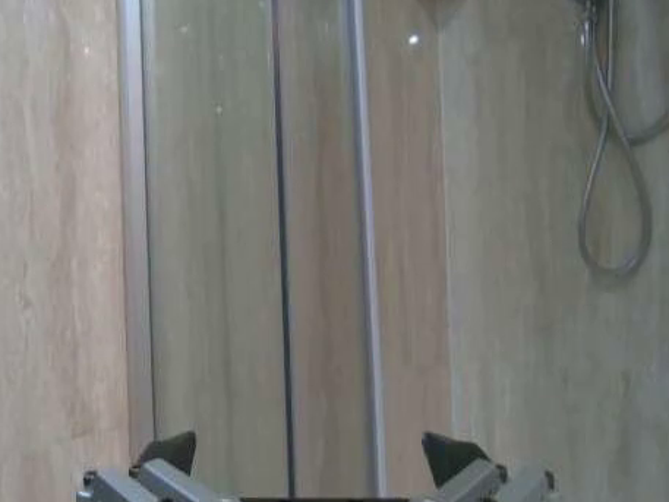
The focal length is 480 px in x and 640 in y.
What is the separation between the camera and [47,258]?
0.65 metres

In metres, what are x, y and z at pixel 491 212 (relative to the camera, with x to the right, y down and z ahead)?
(0.373, -0.067, 1.203)

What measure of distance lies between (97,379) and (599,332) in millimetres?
966

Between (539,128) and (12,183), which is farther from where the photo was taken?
(539,128)

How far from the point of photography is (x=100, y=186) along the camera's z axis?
70.4 cm

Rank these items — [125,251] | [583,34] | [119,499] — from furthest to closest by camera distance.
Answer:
1. [583,34]
2. [125,251]
3. [119,499]

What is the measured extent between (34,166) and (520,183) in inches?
39.30

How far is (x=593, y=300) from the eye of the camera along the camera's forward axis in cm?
103.5

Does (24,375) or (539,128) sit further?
(539,128)

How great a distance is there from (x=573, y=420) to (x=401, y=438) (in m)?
0.36

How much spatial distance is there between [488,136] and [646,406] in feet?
1.81

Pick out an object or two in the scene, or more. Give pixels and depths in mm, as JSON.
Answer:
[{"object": "shower hose", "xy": [609, 135], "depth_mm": 1026}]

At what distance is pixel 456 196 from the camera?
1.28 metres

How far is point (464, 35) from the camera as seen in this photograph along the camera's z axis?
127.4 centimetres

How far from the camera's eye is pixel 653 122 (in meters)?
0.98

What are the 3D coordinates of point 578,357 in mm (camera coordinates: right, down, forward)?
(511, 171, 1050)

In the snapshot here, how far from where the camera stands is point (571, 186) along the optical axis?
107.6 cm

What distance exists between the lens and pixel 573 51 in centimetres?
108.2
